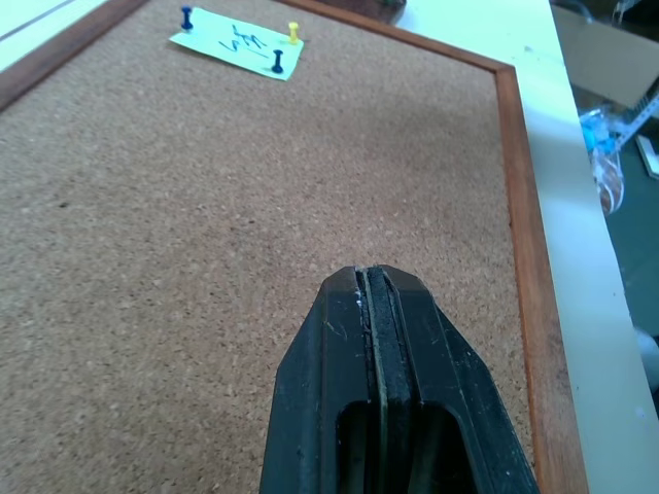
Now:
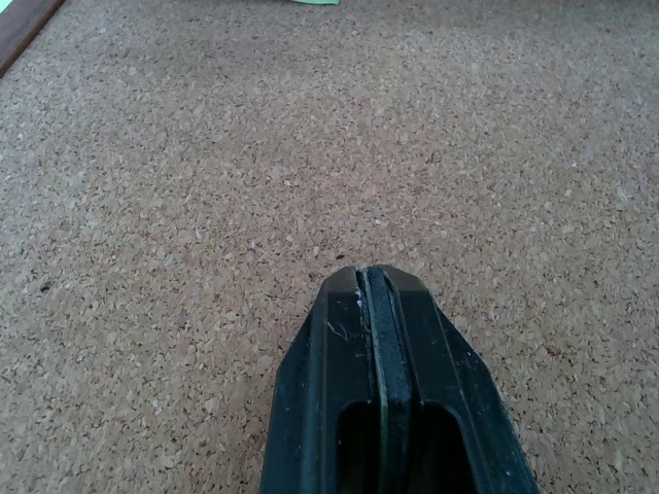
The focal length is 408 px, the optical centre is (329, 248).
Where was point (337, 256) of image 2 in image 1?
[250, 222]
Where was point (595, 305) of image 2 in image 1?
hidden
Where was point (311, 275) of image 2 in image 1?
[232, 228]
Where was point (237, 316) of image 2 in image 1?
[182, 241]
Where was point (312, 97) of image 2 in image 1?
[256, 133]
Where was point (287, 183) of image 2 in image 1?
[229, 178]
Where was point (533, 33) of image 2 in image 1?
[405, 125]
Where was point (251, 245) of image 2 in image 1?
[199, 206]
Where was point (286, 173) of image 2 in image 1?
[230, 172]
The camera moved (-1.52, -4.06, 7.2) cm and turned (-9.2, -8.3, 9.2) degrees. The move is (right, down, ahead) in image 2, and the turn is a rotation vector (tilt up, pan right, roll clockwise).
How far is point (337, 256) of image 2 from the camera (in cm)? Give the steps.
Match in image 1: (250, 222)
Lens distortion: small
With the camera's turn undone = (250, 222) rotated by (9.2, 8.3, -9.2) degrees = (301, 165)
Shift in y = 165 - 256 = -91 px
Pixels from centre = 165 - 248 = -83 px
Depth = (focal length * move down - pixels from centre * move ahead) / shift = (408 * (-4.06) - (-83) * 7.2) / (-91) = (-1656.48 - (-597.6)) / (-91) = -1058.88 / (-91) = 11.6 cm
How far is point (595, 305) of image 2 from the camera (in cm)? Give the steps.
Match in image 1: hidden, so can't triangulate
Depth by eye ≈ 10.7 cm
